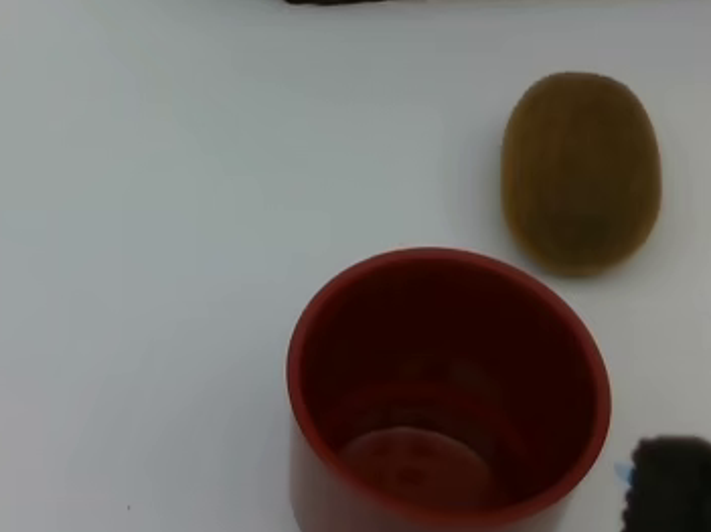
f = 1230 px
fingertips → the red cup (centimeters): 27.9
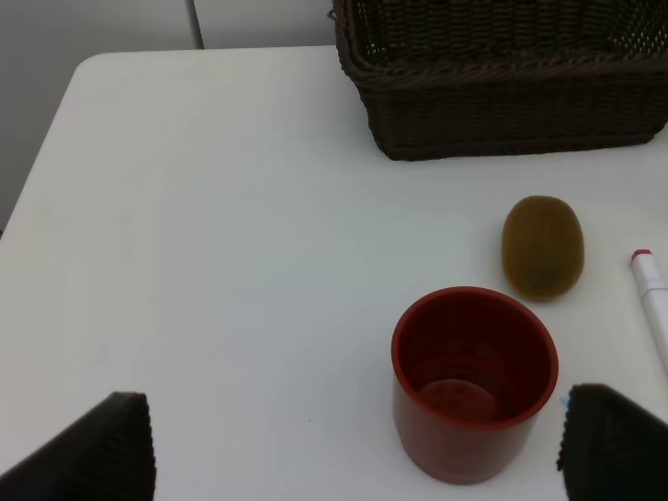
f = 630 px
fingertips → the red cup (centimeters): 28.2
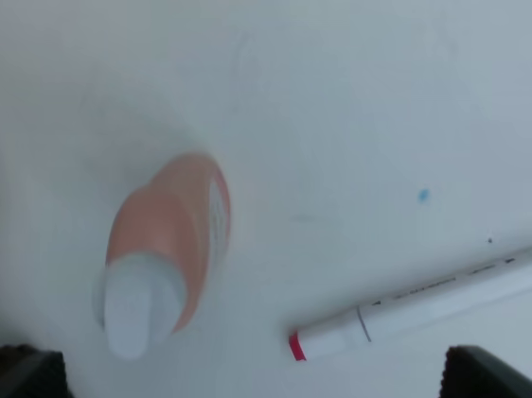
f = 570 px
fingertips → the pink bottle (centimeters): 6.5
